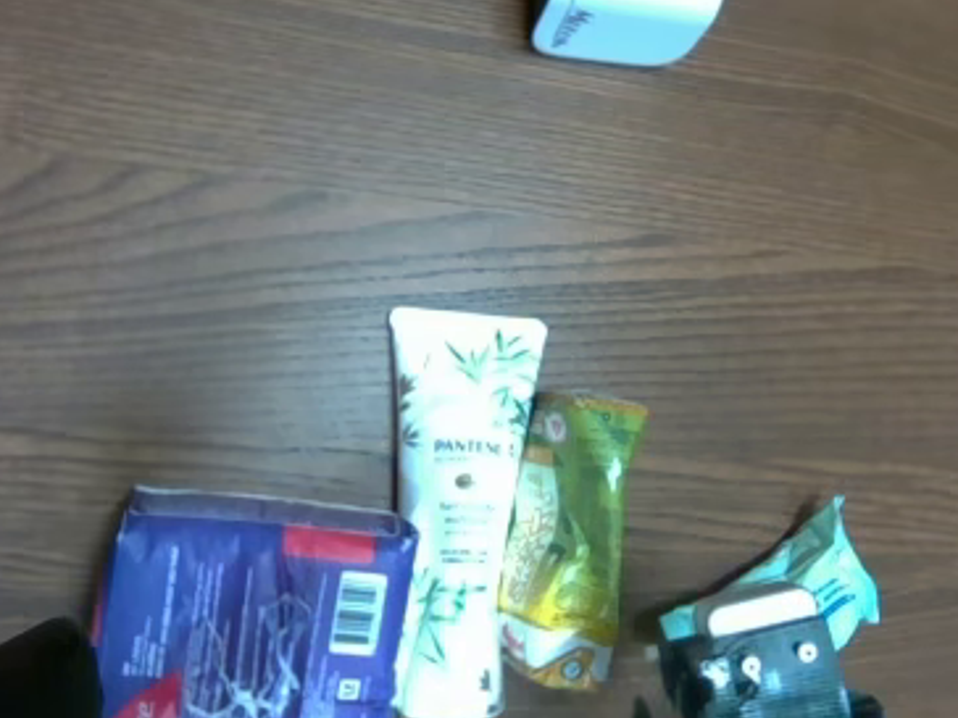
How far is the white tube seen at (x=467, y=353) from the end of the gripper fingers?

323mm

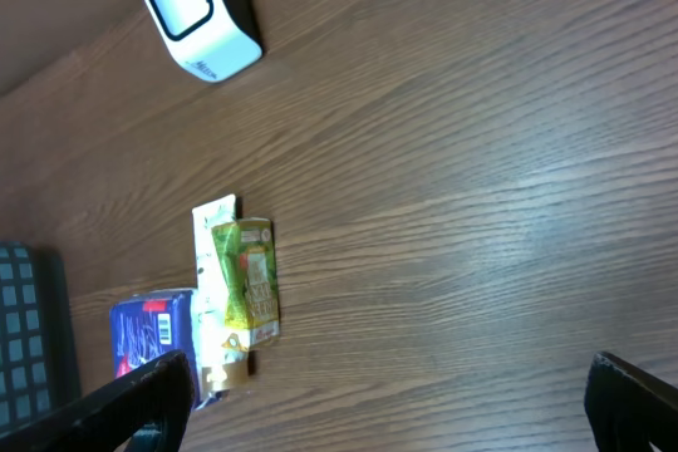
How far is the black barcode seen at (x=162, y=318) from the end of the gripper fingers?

439mm

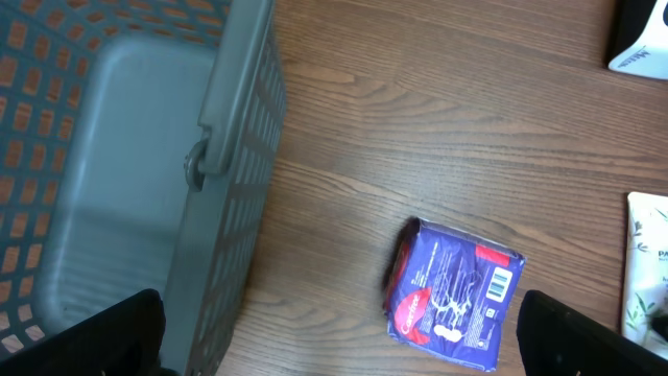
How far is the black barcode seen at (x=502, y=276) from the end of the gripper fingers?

313mm

